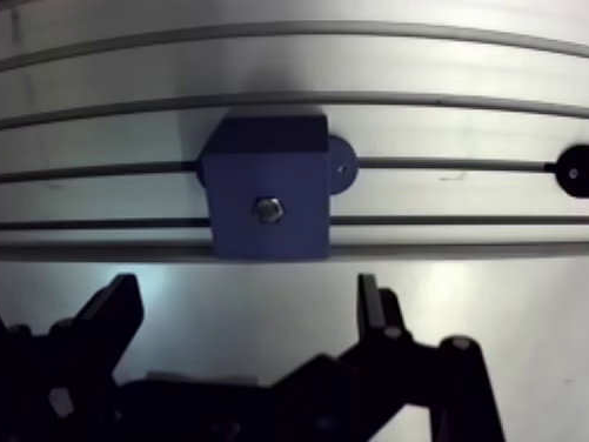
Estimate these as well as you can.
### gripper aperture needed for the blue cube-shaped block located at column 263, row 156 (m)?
roughly 0.07 meters

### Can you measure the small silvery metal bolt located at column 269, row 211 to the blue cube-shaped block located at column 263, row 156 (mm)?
roughly 35 millimeters

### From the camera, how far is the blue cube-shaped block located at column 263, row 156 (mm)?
roughly 254 millimeters

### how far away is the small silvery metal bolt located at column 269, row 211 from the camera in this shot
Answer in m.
roughly 0.27 meters

